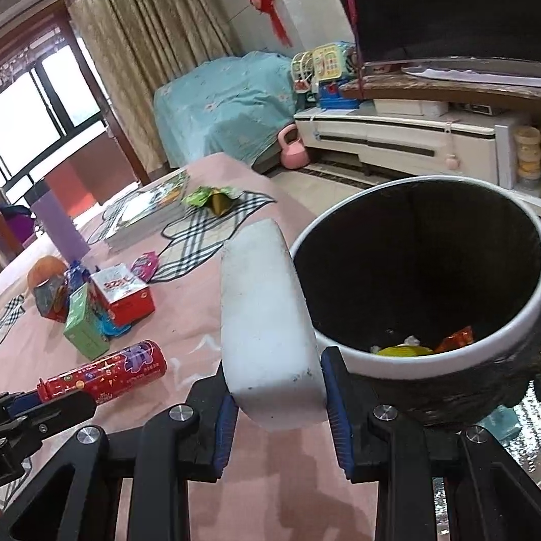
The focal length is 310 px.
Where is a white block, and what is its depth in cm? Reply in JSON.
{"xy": [271, 365], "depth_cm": 8.7}
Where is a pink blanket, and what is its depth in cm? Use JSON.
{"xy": [282, 517], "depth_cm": 12.7}
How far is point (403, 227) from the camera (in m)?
0.297
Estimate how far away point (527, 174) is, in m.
0.715
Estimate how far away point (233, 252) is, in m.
0.127
